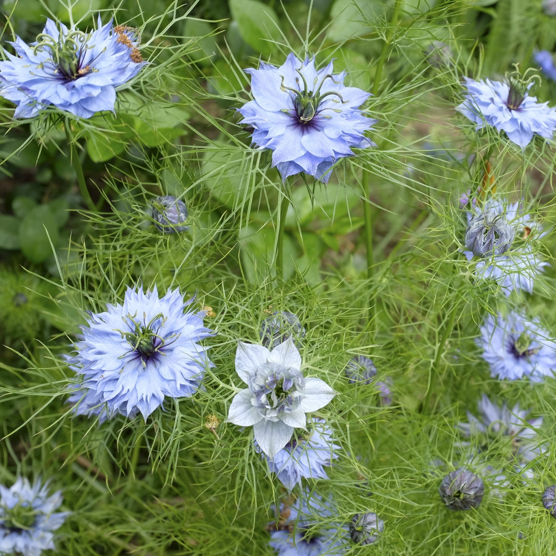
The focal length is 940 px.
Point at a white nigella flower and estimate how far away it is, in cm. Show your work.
Position in the image: (274, 393)
Endpoints: (268, 349), (280, 449)
Apparent span = sqrt((280 - 268)^2 + (449 - 349)^2) = 101 px
Actual span: about 3.2 cm
Distance from the camera = focal length * actual span / apparent span = 940 * 3.2 / 101 = 29.8 cm
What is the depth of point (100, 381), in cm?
29.8
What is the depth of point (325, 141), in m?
0.305
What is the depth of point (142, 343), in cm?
30.2
